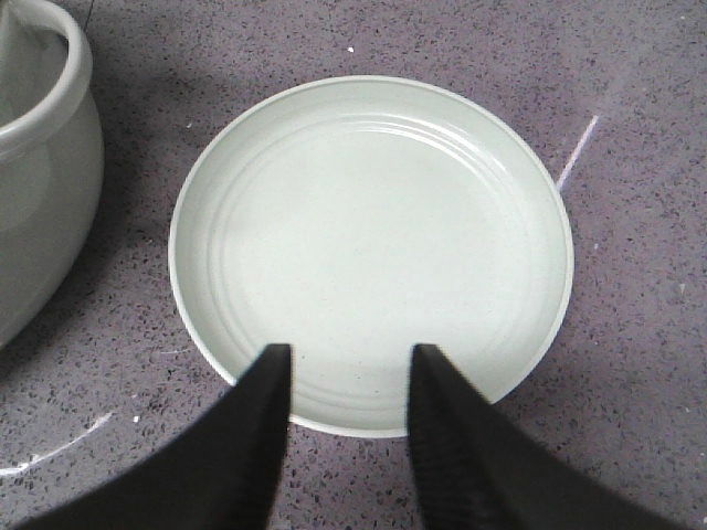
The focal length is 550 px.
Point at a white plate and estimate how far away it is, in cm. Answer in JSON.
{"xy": [367, 218], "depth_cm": 30.2}
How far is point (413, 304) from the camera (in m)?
0.28
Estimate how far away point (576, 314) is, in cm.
28.6
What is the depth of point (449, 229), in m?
0.30
